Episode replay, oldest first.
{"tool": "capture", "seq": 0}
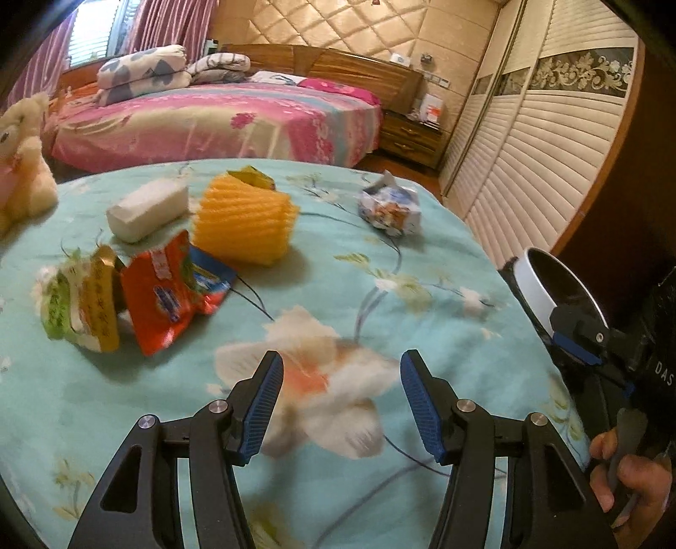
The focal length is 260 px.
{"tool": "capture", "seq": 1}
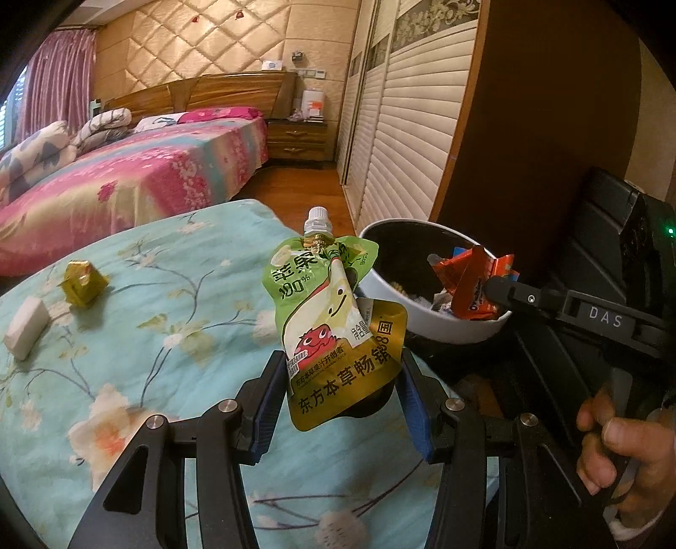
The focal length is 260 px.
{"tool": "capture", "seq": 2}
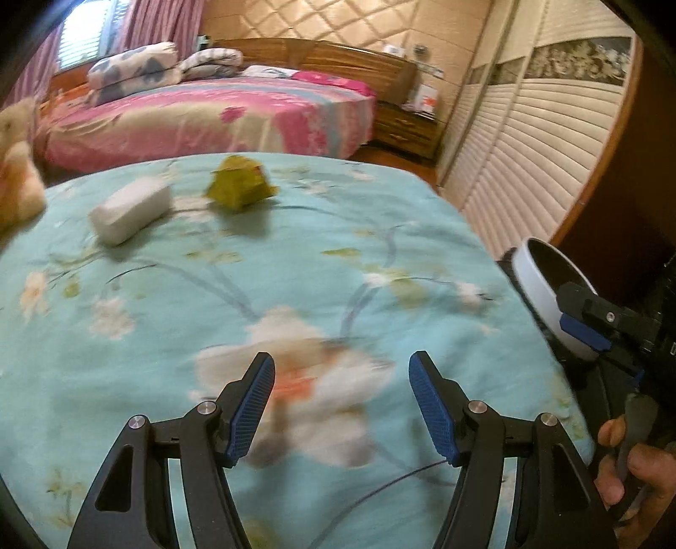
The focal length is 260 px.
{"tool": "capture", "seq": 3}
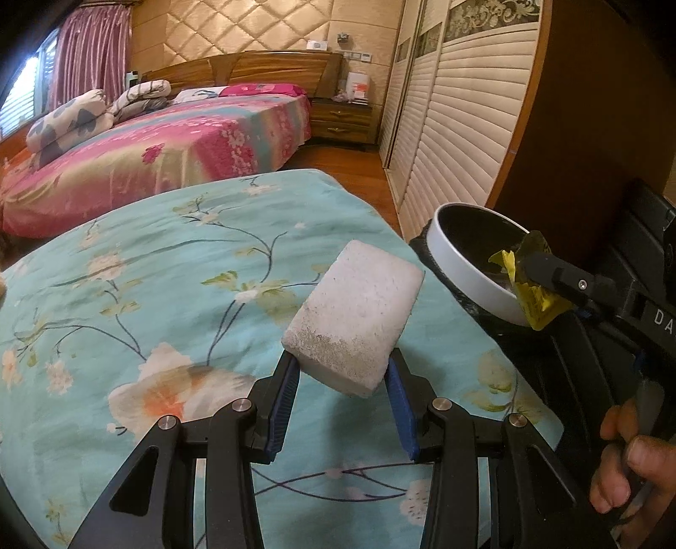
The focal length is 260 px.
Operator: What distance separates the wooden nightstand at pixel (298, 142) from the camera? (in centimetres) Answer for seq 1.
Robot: 177.4
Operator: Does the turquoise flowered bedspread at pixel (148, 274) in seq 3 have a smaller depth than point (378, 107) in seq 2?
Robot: yes
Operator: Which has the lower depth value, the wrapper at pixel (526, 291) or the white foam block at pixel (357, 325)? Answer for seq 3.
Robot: white foam block
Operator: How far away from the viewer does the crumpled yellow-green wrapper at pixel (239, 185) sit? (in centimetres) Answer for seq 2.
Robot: 21.6
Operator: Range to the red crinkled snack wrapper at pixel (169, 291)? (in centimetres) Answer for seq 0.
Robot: 14.6
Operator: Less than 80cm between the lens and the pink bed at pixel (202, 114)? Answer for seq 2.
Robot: yes
